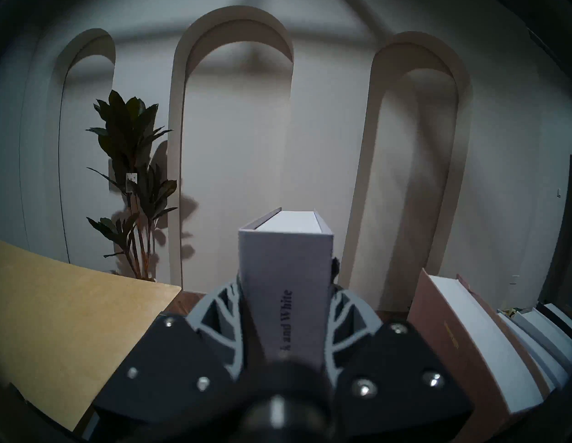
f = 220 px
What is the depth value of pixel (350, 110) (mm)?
1354mm
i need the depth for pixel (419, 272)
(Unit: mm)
1821mm
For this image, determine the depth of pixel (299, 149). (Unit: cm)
142.2cm
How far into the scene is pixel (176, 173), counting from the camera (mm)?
1612mm
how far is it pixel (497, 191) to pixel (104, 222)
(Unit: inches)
114.7in
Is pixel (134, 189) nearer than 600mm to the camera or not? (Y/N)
N
